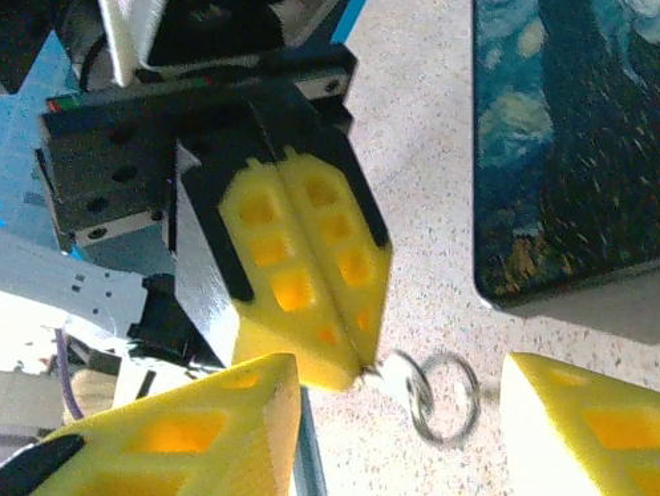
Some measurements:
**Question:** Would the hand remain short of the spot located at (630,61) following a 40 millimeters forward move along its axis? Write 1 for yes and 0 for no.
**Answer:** 1

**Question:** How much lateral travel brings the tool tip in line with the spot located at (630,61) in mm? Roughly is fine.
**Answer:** Right: 68 millimeters

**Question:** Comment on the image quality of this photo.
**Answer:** Grainy, with overexposed areas at left

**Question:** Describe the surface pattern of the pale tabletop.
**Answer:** Fine speckles

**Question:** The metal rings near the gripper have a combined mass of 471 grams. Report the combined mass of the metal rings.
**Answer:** The metal rings have a combined mass of 471 grams.

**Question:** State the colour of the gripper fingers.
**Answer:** The gripper fingers are yellow.

